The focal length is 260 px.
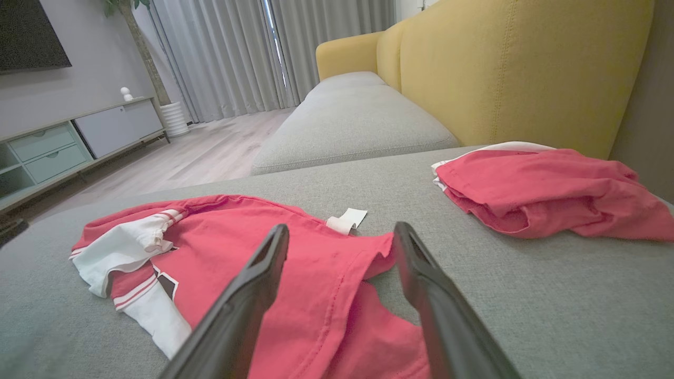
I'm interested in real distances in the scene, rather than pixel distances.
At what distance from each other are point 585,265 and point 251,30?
3.910m

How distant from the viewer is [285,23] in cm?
308.6

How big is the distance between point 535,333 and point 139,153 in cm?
332.2

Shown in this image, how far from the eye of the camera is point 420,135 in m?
0.630

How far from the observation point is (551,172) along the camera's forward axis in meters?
0.251

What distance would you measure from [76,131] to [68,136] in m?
0.070

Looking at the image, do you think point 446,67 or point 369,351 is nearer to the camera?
point 369,351

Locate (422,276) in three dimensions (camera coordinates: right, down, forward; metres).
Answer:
(0.026, 0.020, 0.080)

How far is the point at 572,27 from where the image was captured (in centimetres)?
43.7

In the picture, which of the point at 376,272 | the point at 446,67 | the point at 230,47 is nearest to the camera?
the point at 376,272

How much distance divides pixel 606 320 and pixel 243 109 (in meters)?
4.053

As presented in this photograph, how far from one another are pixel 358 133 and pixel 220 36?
3.536 meters

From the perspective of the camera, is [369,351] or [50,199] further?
[50,199]

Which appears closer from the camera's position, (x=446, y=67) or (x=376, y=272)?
(x=376, y=272)

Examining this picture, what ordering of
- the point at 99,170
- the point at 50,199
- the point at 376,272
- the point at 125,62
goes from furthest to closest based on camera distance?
1. the point at 125,62
2. the point at 99,170
3. the point at 50,199
4. the point at 376,272

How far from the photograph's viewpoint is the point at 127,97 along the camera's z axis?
8.253 feet

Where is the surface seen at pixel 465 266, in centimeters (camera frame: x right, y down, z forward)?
(10.8, 4.7, 21.8)

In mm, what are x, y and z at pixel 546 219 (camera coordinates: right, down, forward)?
(178, 8, 217)

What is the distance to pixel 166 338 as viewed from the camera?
0.198 meters

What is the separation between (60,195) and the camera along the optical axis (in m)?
1.861

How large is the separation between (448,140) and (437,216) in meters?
0.424

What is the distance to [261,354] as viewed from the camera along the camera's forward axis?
0.547 feet

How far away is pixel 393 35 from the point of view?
156.8cm
